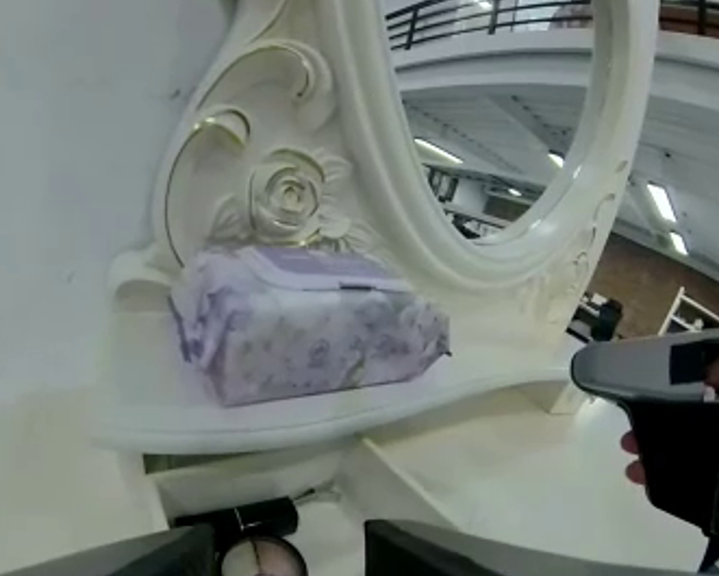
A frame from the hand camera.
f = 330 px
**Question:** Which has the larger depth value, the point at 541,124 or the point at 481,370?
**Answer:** The point at 541,124

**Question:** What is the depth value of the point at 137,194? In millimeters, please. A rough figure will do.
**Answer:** About 209 mm

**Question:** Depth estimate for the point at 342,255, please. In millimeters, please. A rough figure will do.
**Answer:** About 221 mm

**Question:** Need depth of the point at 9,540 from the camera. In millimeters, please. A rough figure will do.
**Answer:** About 85 mm

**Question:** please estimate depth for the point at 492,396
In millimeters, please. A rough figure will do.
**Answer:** About 460 mm

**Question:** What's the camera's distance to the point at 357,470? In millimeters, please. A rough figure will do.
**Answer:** About 200 mm

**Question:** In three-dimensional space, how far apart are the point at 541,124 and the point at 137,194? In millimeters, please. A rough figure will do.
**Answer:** About 4407 mm

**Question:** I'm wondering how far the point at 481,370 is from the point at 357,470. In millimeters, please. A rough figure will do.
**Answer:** About 158 mm

